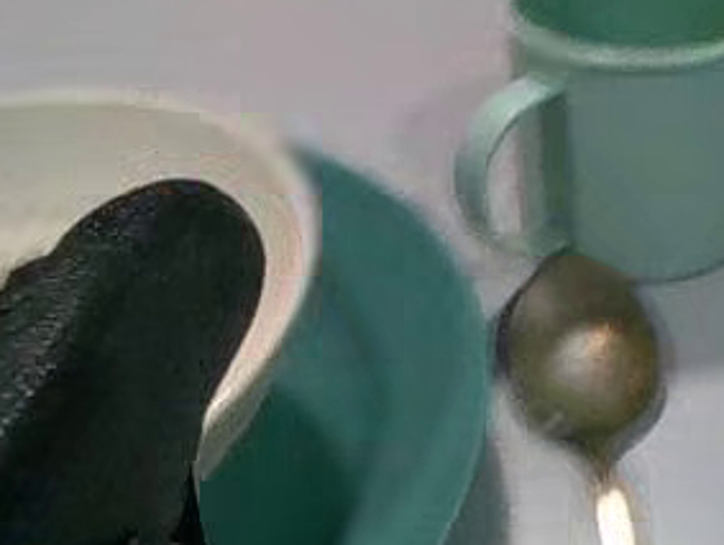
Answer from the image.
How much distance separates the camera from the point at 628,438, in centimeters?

25.6 centimeters

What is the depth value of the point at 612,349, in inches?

10.7 inches

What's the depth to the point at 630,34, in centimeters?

31.2 centimeters

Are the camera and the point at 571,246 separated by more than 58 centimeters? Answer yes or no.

no

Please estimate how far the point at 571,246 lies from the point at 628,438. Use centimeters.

6.3 centimeters

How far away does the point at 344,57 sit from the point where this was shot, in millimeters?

426 millimeters

